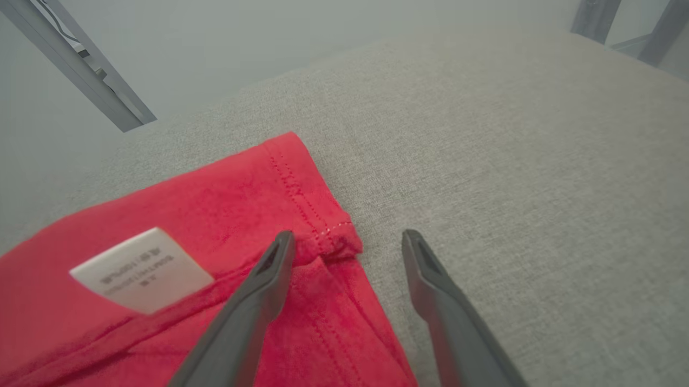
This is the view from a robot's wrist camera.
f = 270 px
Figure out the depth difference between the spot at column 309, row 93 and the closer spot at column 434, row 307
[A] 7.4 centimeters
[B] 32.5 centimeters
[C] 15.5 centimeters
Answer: [C] 15.5 centimeters
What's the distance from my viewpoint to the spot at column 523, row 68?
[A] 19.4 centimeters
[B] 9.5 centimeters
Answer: [A] 19.4 centimeters
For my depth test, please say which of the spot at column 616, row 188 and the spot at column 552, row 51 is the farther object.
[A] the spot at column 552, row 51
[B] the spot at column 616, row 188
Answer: [A] the spot at column 552, row 51
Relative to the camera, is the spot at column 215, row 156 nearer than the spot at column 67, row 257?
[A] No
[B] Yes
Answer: [A] No
